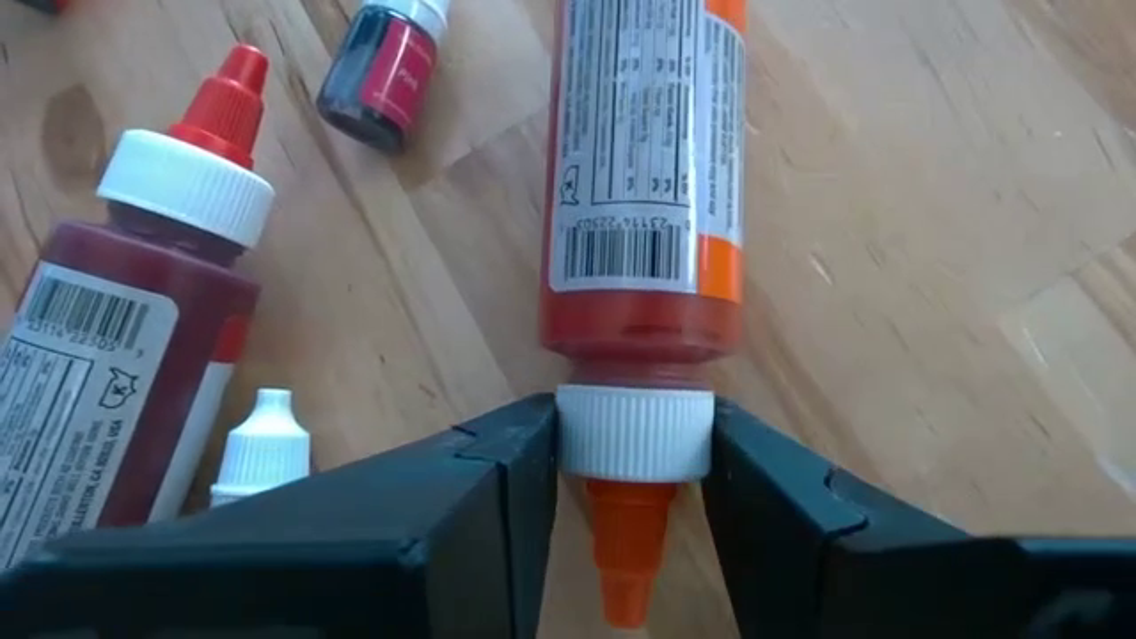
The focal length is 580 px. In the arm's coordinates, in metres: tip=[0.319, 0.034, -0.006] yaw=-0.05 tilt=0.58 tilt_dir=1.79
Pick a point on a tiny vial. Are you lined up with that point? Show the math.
Tiny vial: pixel (384, 64)
Where the gripper would land: (635, 416)
Gap right in the picture ≈ -0.050 m
Gap up in the picture ≈ 0.072 m
Picture right, in the arm's axes = (cos(yaw), sin(yaw)) = (cos(-0.05), sin(-0.05)) = (0.999, -0.050)
Picture up, in the arm's axes = (-sin(yaw), cos(yaw)) = (0.050, 0.999)
Move = gap right * picture right + gap up * picture up = -0.050 * (0.999, -0.050) + 0.072 * (0.050, 0.999) = (-0.046, 0.074) m
Goal = tip + move = (0.319, 0.034) + (-0.046, 0.074) = (0.273, 0.108) m
Length of the move = sqrt((-0.046)^2 + 0.074^2) = 0.087 m
Lined up (within 0.02 m)? 0.087 >= 0.02, so no
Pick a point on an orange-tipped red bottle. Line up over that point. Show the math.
Orange-tipped red bottle: pixel (641, 178)
Where the gripper would land: (635, 416)
Gap right in the picture ≈ 0.004 m
Gap up in the picture ≈ 0.034 m
Picture right, in the arm's axes = (cos(yaw), sin(yaw)) = (cos(-0.05), sin(-0.05)) = (0.999, -0.050)
Picture up, in the arm's axes = (-sin(yaw), cos(yaw)) = (0.050, 0.999)
Move = gap right * picture right + gap up * picture up = 0.004 * (0.999, -0.050) + 0.034 * (0.050, 0.999) = (0.006, 0.034) m
Goal = tip + move = (0.319, 0.034) + (0.006, 0.034) = (0.325, 0.068) m
Length of the move = sqrt(0.006^2 + 0.034^2) = 0.035 m
Already lined up (within 0.02 m)? 0.035 >= 0.02, so no
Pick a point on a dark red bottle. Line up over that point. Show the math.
Dark red bottle: pixel (107, 338)
Where the gripper would land: (635, 416)
Gap right in the picture ≈ -0.088 m
Gap up in the picture ≈ 0.013 m
Picture right, in the arm's axes = (cos(yaw), sin(yaw)) = (cos(-0.05), sin(-0.05)) = (0.999, -0.050)
Picture up, in the arm's axes = (-sin(yaw), cos(yaw)) = (0.050, 0.999)
Move = gap right * picture right + gap up * picture up = -0.088 * (0.999, -0.050) + 0.013 * (0.050, 0.999) = (-0.087, 0.017) m
Goal = tip + move = (0.319, 0.034) + (-0.087, 0.017) = (0.232, 0.051) m
Length of the move = sqrt((-0.087)^2 + 0.017^2) = 0.089 m
Already lined up (within 0.02 m)? 0.089 >= 0.02, so no
